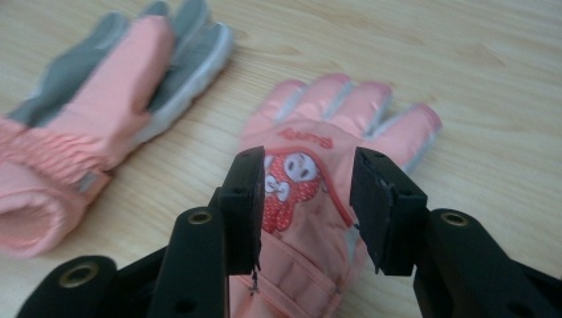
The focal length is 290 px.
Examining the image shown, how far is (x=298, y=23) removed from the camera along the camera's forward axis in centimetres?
26.4

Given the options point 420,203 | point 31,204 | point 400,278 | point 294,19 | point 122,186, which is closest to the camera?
point 420,203

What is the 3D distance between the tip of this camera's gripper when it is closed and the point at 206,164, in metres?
0.106

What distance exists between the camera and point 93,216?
18.3cm

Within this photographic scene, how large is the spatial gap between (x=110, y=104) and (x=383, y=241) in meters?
0.167

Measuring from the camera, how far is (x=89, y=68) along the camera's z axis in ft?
0.658

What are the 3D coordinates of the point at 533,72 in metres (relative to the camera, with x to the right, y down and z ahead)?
(0.213, -0.073, 0.241)

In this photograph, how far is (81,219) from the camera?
182 millimetres

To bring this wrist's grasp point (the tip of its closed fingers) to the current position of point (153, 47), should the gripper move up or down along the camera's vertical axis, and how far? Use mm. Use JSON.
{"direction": "up", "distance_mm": 77}

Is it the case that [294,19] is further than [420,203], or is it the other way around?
[294,19]

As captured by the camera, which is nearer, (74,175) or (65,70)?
(74,175)

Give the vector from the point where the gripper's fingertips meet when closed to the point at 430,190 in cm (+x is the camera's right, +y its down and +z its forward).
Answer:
(9.2, 1.5, 8.1)

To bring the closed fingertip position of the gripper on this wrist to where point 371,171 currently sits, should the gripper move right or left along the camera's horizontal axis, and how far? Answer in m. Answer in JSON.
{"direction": "right", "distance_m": 0.019}

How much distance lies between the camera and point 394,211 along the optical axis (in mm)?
72

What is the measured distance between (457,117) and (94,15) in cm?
33.0

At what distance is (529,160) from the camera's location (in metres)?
0.204

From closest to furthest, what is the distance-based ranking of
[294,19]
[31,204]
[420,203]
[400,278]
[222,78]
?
[420,203] → [31,204] → [400,278] → [222,78] → [294,19]

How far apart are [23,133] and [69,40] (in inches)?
5.12

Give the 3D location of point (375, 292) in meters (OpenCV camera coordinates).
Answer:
(0.055, 0.077, 0.165)

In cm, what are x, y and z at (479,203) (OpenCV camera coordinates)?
(13.2, 3.0, 19.0)

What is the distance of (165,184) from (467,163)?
21.1 centimetres

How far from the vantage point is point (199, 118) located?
0.712 ft

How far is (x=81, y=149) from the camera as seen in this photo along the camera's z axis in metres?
0.164

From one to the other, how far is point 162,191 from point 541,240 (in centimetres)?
24.4

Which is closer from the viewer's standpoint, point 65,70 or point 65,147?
point 65,147

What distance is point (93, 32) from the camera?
0.228 metres

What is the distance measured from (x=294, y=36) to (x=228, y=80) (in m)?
0.075
